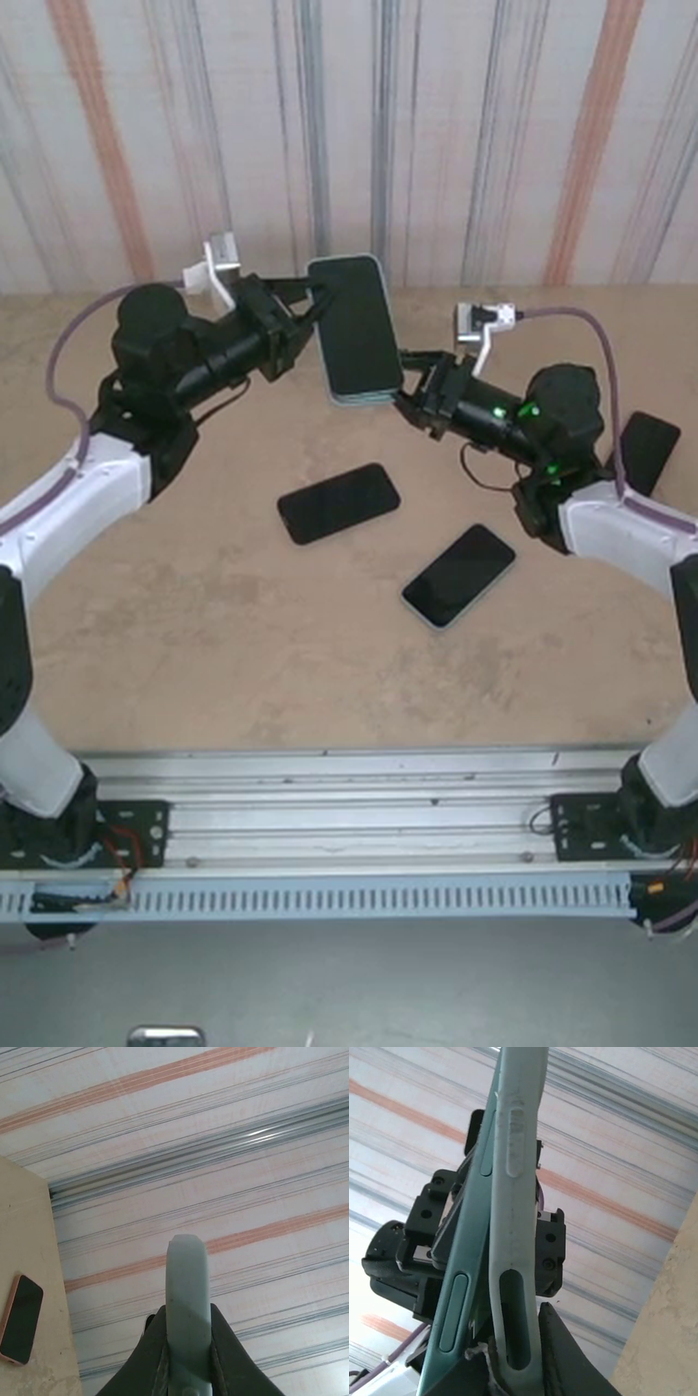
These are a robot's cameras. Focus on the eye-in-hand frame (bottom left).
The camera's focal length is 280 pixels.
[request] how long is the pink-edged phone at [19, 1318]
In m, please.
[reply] 0.147 m
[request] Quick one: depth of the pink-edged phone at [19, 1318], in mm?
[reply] 488 mm
